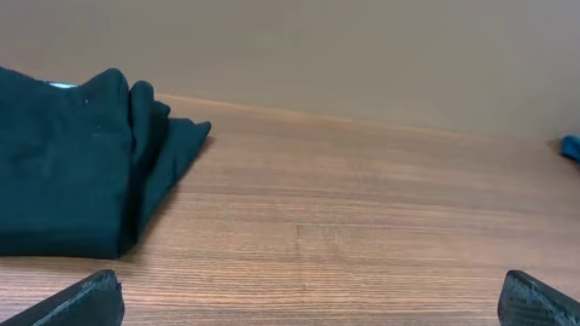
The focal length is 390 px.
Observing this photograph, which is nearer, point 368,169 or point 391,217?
point 391,217

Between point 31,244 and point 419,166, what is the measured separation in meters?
0.451

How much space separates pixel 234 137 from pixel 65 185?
0.233 m

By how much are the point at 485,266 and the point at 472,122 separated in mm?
365

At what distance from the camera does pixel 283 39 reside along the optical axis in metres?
0.569

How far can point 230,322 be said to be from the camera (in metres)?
0.286

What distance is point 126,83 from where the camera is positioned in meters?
0.425

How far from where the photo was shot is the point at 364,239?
0.390 m

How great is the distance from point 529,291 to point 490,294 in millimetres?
317

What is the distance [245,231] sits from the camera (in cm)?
37.1

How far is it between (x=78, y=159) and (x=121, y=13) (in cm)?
26.8

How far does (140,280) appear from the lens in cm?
30.5

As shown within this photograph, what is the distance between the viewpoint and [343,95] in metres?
0.626

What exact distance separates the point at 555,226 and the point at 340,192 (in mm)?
280

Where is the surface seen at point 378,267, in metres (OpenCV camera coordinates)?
(0.082, 0.096, 0.359)

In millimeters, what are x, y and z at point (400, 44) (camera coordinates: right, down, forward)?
(171, -183, 587)

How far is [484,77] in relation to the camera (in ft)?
2.070

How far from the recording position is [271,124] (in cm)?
57.3

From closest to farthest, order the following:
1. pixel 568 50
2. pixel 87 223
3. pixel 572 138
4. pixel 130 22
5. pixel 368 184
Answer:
1. pixel 87 223
2. pixel 368 184
3. pixel 130 22
4. pixel 568 50
5. pixel 572 138

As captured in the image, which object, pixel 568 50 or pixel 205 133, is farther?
pixel 568 50

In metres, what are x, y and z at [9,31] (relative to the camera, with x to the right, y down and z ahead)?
(-0.371, -0.173, 0.532)

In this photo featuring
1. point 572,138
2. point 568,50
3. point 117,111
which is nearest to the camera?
point 117,111

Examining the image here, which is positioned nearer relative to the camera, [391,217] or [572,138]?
[391,217]
